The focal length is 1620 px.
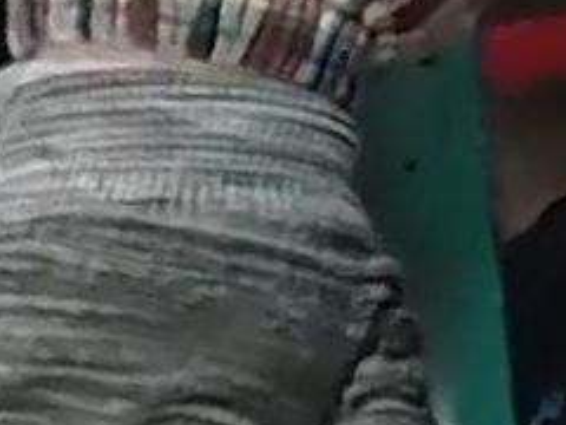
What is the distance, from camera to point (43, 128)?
27.5cm

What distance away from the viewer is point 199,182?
0.261 metres

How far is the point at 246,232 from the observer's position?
25.1 cm

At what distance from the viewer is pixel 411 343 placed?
26.4 cm

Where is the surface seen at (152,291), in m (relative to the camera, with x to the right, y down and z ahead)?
(-0.020, 0.012, 0.246)

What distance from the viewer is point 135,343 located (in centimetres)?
23.6

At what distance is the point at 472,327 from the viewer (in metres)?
0.392

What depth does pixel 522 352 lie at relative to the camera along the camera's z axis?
1.933 feet

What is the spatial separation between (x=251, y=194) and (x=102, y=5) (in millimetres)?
41

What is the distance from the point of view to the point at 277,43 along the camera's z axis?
26.8cm

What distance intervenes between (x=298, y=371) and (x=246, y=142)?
4.2 cm

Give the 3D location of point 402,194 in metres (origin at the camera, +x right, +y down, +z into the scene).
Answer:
(0.030, -0.004, 0.406)

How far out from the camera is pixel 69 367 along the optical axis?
0.774 feet

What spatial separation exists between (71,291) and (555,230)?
36.6 centimetres

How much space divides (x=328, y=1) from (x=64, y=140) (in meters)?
0.050

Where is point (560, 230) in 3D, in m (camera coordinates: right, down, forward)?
(0.099, 0.006, 0.585)

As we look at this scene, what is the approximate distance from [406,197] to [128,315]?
0.572 ft
